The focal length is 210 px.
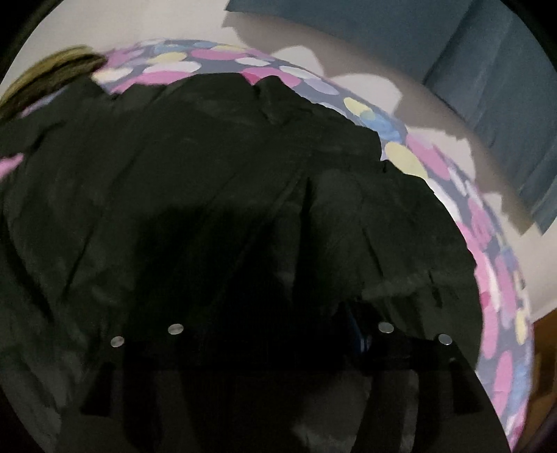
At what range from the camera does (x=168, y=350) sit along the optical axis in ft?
0.216

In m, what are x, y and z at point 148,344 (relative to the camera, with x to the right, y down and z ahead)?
(-0.050, 0.041, 0.066)

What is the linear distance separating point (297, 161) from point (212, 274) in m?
0.141

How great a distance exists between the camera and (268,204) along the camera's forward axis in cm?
16.3

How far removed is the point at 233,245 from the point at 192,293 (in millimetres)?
42

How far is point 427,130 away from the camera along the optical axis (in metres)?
0.532

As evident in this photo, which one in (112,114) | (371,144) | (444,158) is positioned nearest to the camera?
(112,114)

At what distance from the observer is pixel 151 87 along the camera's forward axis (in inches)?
8.31

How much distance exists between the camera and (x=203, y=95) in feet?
0.719

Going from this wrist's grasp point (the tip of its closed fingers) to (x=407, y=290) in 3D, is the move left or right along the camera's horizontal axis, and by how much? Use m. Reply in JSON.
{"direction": "right", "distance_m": 0.107}

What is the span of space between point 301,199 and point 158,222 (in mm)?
114

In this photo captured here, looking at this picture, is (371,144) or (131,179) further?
(371,144)

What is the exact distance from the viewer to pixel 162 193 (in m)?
0.134

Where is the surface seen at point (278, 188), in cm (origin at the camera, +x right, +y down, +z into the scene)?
(0.2, -4.2, 17.7)

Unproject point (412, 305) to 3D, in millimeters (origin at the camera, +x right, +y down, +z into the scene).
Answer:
(110, 54, 144)

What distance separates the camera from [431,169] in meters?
0.356

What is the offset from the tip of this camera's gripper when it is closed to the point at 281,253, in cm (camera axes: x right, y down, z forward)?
(0.3, -2.7, 1.6)

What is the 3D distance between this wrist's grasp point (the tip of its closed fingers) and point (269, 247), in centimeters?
3.5

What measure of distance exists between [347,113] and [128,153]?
0.388 m

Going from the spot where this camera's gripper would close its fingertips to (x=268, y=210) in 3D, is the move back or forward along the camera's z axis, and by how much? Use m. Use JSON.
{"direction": "forward", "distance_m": 0.032}

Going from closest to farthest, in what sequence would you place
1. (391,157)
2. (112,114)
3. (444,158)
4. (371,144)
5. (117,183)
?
(117,183)
(112,114)
(371,144)
(391,157)
(444,158)

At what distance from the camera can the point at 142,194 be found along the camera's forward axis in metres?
0.127

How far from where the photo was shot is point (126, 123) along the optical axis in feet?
0.525

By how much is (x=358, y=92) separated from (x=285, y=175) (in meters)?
0.620

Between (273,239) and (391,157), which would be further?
(391,157)

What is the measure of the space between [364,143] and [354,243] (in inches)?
6.62

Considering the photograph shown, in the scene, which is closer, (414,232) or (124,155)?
(124,155)
